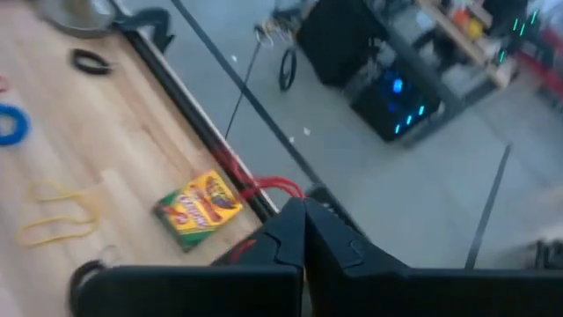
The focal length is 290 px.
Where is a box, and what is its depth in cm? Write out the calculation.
Location: (200, 206)
Edge pixels: (167, 230), (226, 186)
Span in the image = sqrt((226 - 167)**2 + (230 - 186)**2) = 74 px
Real span ~ 9.8 cm
Distance from the camera = focal length * real span / span in the image = 290 * 9.8 / 74 = 38.4 cm
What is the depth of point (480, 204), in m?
2.555
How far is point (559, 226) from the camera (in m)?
3.093
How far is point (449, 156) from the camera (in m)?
2.756
